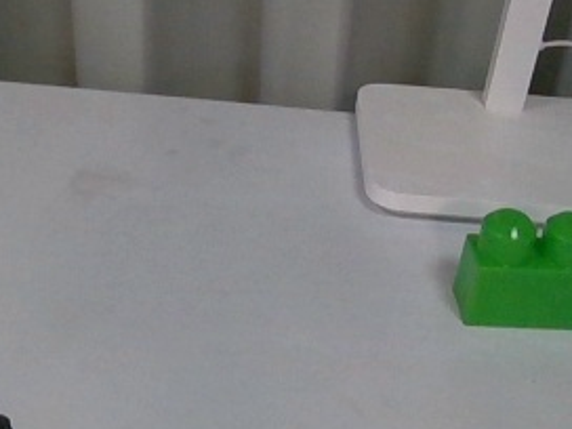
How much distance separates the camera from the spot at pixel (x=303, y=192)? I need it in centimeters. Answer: 56.1 cm
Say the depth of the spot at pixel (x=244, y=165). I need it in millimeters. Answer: 588 mm
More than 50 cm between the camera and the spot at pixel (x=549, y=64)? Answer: Yep
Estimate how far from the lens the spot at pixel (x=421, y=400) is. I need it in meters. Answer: 0.396 m
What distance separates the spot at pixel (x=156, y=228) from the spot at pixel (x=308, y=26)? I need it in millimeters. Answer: 244 mm
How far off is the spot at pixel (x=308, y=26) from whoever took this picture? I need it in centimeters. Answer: 67.1 cm
